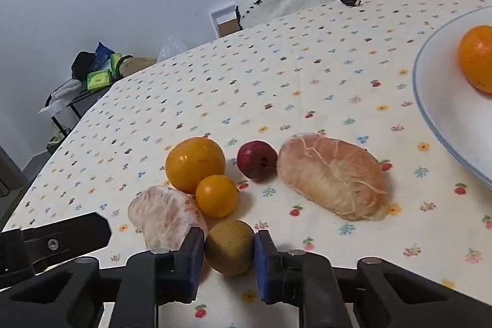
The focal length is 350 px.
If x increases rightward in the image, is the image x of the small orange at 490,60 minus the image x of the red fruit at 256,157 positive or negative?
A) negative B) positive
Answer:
B) positive
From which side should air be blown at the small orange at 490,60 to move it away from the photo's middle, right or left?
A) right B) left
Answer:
B) left
